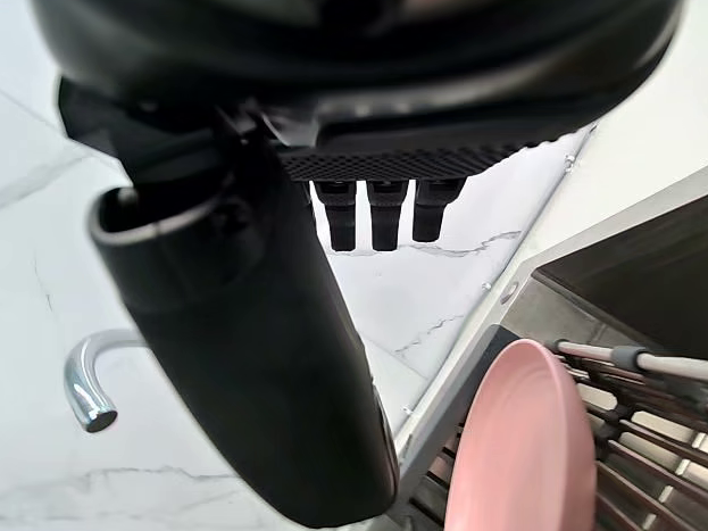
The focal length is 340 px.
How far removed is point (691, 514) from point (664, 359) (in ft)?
0.210

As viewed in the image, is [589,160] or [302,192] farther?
[589,160]

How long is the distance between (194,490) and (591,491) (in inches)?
20.17

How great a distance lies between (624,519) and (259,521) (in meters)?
0.463

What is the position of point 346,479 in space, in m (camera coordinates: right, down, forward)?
(-0.002, 0.046, 0.074)

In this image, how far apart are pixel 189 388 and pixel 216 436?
1.2cm

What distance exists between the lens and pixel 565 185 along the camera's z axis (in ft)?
1.591

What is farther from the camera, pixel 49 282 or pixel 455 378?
pixel 49 282

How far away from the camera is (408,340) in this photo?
0.493 metres

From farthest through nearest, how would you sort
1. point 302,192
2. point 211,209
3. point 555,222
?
point 555,222 > point 302,192 > point 211,209

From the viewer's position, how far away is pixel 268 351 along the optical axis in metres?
0.061

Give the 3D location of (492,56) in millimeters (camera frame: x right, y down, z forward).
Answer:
(18, -27, 45)

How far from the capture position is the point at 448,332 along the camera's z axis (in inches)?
19.20

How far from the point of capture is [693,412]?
14.2 centimetres

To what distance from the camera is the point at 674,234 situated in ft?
0.535

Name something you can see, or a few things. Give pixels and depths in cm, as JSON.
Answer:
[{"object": "pink plate", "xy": [525, 450], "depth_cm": 22.5}]

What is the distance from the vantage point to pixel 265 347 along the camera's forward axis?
0.060 meters

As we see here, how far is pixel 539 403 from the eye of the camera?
0.220 m
